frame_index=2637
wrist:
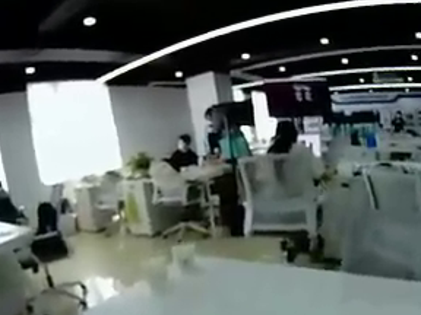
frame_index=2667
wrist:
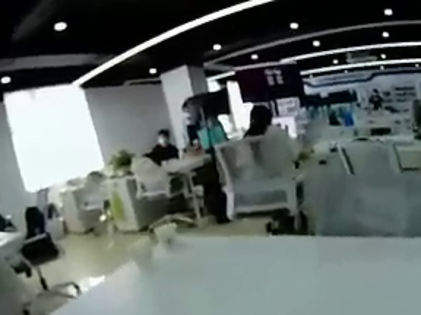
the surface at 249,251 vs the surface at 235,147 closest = the surface at 249,251
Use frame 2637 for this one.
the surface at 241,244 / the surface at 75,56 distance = 3.6 m
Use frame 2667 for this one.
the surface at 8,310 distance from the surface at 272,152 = 2.4 m
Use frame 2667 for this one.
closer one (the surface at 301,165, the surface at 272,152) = the surface at 272,152
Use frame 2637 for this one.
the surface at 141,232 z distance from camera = 4.0 m
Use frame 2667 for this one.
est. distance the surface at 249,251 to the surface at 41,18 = 3.7 m
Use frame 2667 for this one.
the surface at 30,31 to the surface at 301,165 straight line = 3.6 m
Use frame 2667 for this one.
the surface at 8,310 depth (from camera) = 1.9 m
